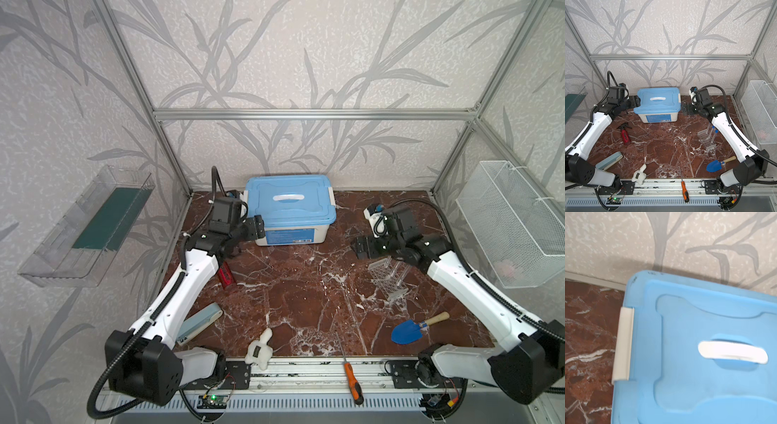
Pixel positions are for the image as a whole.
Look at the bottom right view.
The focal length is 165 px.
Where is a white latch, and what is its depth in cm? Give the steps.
Location: (623, 346)
Endpoints: (620, 380), (628, 308)
Size in pixels = √((628 - 620)² + (380 - 308)²) = 72 px
Actual size ≈ 9.3 cm
Distance = focal length · actual size / size in pixels = 165 · 9.3 / 72 = 21.3 cm
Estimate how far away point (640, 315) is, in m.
0.230
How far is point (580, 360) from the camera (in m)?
0.361
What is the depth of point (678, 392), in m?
0.201
